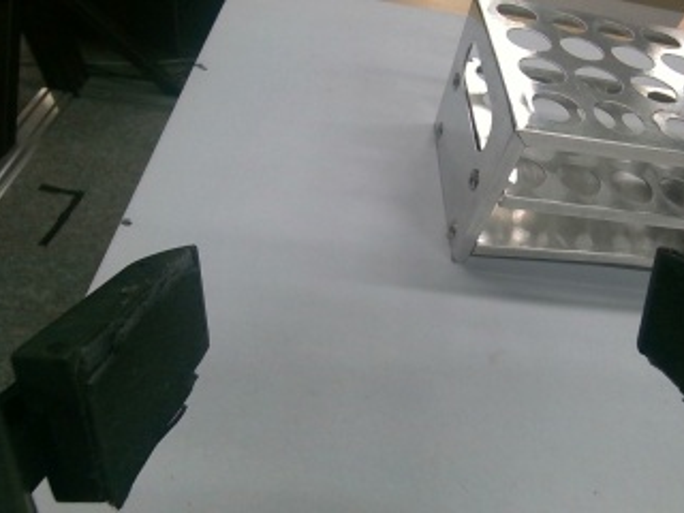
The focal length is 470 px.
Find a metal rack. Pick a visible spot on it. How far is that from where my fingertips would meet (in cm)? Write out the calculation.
Where the fingertips would meet: at (415, 264), depth: about 11.2 cm
Metal rack: at (633, 135), depth: about 16.0 cm
Forward = object depth - fingertip depth = 16.0 - 11.2 = 4.8 cm
Right of the fingertips: about 8.0 cm
Down from the fingertips: about -4.4 cm
Total distance = sqrt(forward^2 + right^2 + down^2) = sqrt(4.8^2 + 8.0^2 + (-4.4)^2) = 10.3 cm
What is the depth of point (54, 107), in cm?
124.4
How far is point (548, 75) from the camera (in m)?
0.175
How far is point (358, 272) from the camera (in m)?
0.196
